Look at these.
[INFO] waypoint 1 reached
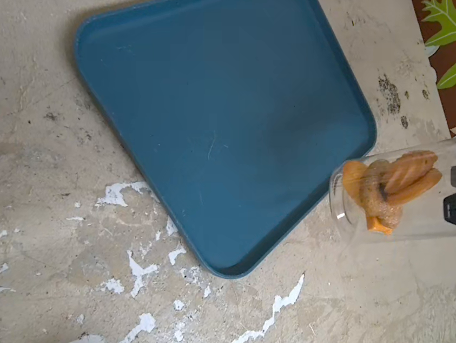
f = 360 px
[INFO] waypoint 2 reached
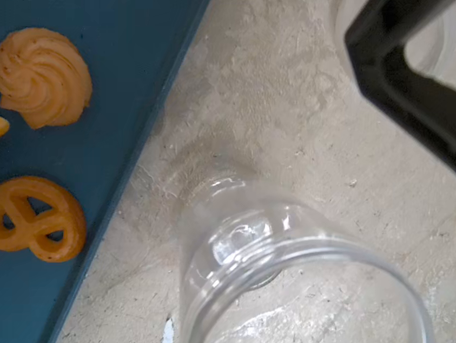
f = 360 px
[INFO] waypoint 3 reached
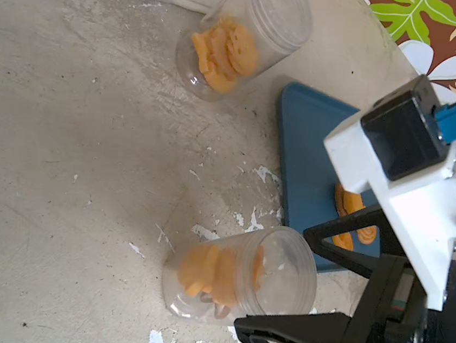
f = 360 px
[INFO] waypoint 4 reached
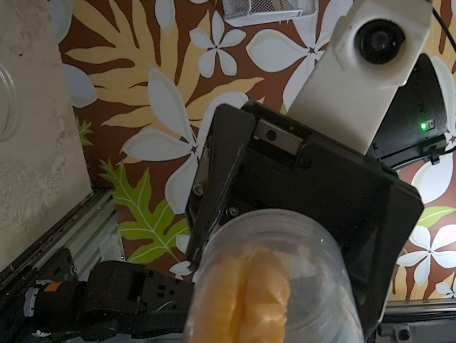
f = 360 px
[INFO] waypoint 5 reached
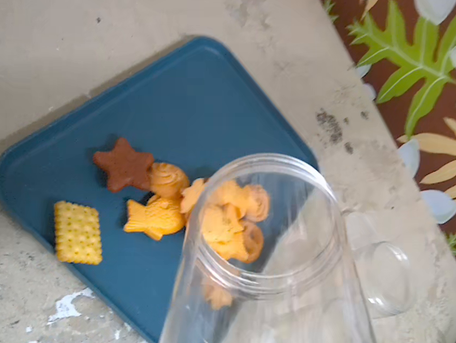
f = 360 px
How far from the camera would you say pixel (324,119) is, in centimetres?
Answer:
Roughly 55.3 cm.
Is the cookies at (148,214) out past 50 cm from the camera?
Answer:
No.
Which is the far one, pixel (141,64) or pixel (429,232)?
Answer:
Farther: pixel (429,232)
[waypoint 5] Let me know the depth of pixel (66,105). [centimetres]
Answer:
That's 35.5 cm.
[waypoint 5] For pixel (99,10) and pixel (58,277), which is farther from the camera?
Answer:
Pixel (99,10) is the farther one.
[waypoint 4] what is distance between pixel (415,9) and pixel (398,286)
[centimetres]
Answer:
Just about 75.5 cm.
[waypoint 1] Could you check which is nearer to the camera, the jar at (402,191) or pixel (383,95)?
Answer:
the jar at (402,191)
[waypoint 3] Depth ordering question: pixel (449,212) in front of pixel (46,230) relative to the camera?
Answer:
Yes.
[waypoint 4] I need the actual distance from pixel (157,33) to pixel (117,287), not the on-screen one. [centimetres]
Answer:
Approximately 42.5 cm.
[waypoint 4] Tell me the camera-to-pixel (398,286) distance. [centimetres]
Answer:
It's roughly 76.6 cm from the lens.
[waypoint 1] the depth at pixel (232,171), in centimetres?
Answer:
That's 34.0 cm.
